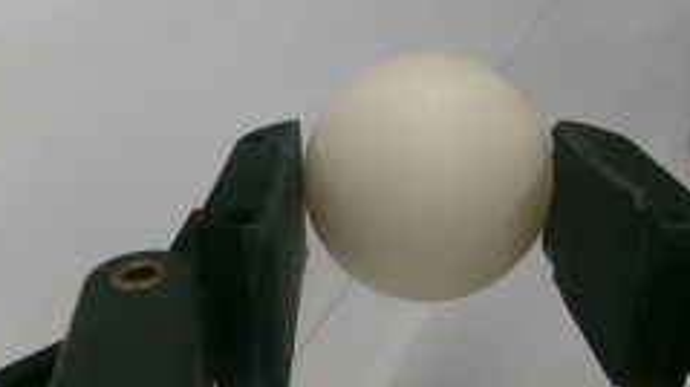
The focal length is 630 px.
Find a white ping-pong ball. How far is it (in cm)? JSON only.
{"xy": [431, 180], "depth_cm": 8.3}
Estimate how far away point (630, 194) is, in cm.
8.2
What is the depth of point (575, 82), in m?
0.261
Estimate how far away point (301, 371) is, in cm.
17.7
